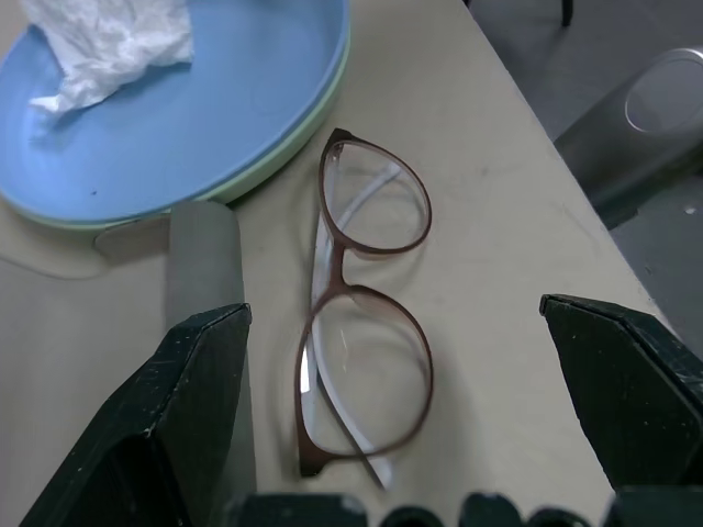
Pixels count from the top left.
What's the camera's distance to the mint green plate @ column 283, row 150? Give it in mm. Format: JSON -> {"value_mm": 166}
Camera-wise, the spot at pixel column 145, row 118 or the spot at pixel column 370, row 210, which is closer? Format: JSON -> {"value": "spot at pixel column 370, row 210"}
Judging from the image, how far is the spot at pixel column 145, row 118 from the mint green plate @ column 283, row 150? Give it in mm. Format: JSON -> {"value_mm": 89}
